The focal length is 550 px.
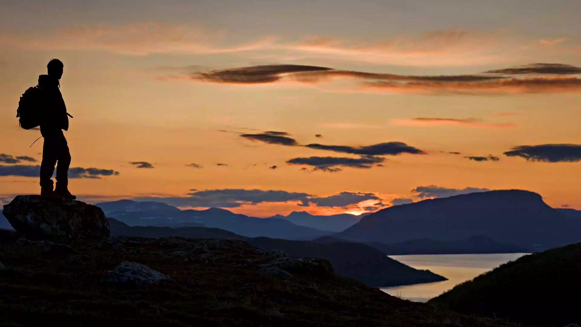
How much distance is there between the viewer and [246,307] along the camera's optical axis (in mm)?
17750

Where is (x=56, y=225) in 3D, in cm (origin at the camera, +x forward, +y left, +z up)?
(2823, 1203, -320)

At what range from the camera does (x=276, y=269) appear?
24.4 meters

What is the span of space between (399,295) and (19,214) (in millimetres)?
19596

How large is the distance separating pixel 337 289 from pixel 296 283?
1.95 meters

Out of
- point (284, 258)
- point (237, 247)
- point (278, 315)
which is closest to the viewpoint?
point (278, 315)

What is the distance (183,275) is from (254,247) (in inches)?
502

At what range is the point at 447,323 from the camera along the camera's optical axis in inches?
781

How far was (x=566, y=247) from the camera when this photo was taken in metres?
67.1

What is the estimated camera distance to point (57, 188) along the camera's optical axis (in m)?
30.6

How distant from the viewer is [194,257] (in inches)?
1074

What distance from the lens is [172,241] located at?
31516 millimetres

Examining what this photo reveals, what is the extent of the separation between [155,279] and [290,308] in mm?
5112

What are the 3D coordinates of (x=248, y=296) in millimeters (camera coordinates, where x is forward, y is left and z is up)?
(19391, 1492, -4712)

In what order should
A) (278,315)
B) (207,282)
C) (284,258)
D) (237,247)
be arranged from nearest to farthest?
(278,315)
(207,282)
(284,258)
(237,247)

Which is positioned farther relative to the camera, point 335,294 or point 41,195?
point 41,195

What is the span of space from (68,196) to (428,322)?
20924mm

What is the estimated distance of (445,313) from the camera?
23.1 m

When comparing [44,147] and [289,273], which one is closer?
[289,273]

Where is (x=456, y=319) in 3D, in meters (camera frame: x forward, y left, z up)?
(21.42, -6.48, -6.08)

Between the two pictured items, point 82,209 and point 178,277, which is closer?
point 178,277

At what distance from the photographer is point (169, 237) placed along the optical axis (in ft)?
111

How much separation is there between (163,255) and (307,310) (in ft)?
35.9
